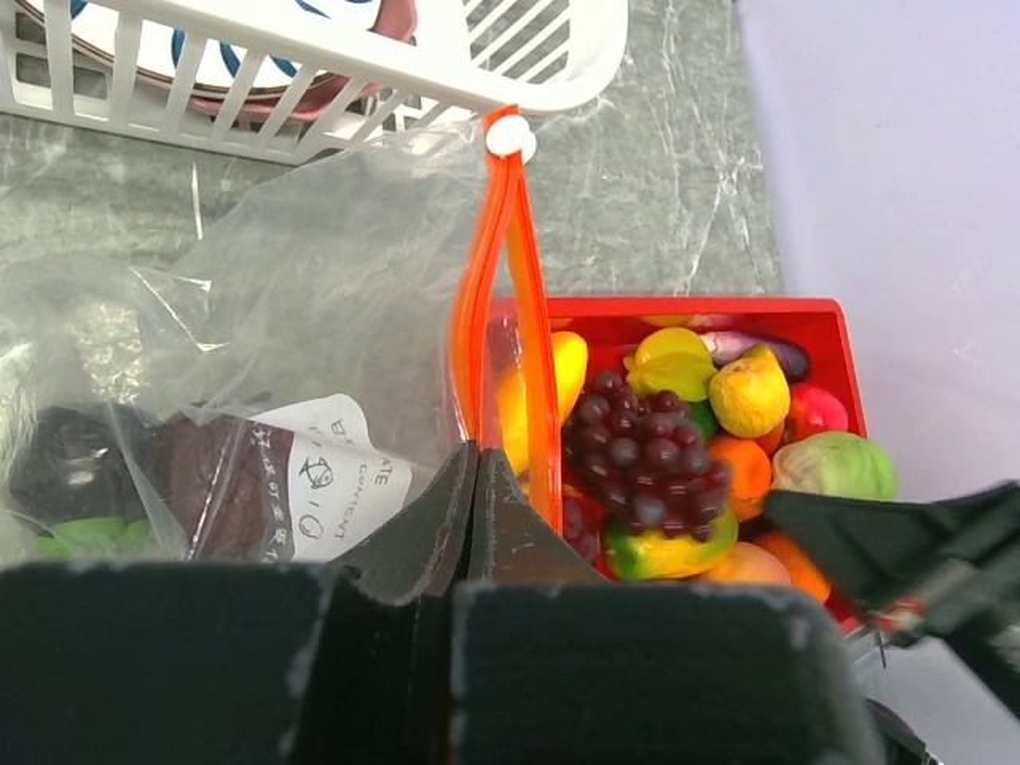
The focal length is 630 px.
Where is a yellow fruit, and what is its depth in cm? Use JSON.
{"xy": [749, 391], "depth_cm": 48.1}
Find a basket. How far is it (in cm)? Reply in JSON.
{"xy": [480, 72], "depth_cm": 27.0}
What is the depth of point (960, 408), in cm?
60.4
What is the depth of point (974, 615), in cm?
28.6
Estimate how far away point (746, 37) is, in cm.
74.4
